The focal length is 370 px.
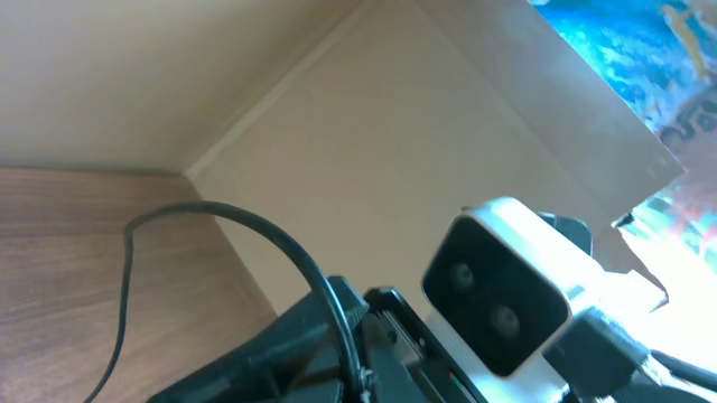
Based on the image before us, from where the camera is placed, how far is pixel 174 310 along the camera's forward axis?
0.61m

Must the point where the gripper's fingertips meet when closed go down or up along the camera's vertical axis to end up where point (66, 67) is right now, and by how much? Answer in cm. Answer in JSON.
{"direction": "up", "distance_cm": 21.6}

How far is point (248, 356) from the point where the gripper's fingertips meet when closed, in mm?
40

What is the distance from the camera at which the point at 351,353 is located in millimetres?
71

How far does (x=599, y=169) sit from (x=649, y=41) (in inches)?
63.91

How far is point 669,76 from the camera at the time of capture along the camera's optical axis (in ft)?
5.61

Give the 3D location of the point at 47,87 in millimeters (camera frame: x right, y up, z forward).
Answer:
(-428, 157, 493)

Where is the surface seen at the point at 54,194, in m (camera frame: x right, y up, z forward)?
(-0.487, 0.013, 0.574)

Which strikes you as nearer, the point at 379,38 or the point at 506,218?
the point at 506,218

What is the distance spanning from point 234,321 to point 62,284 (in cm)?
29.7

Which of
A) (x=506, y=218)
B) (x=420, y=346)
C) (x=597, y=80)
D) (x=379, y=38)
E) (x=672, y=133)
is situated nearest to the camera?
(x=506, y=218)

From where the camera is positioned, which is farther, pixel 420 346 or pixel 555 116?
pixel 555 116

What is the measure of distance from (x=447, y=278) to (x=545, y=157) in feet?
2.06

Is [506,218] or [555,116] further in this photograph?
[555,116]

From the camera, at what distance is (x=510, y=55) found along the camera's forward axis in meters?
0.68

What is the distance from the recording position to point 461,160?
2.323 feet

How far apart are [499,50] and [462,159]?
0.710ft

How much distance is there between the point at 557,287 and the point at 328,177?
0.70m

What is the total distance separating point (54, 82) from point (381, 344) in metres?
0.63

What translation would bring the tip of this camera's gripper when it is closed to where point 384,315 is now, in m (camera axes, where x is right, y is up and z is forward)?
(0.012, -0.015, 0.062)

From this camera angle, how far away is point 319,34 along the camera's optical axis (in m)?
0.77

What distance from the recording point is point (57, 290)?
487 mm

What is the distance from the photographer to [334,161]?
0.78 metres

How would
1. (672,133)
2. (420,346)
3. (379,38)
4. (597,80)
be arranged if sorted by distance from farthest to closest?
(672,133), (379,38), (597,80), (420,346)

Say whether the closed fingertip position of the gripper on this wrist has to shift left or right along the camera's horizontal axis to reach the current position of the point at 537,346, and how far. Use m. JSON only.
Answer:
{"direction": "right", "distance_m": 0.054}

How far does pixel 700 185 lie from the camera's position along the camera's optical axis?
166.8 centimetres

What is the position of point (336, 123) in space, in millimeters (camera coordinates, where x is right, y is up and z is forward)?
(-49, 168, 780)
